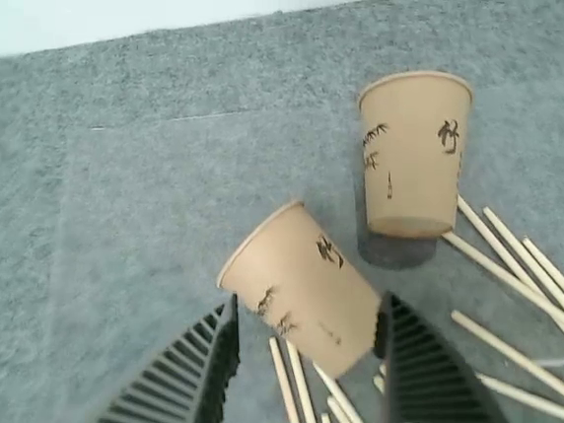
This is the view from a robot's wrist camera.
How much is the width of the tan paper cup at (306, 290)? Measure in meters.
roughly 0.055 meters
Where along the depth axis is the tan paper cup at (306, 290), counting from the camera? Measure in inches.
roughly 9.0 inches
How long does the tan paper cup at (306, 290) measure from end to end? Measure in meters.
roughly 0.087 meters
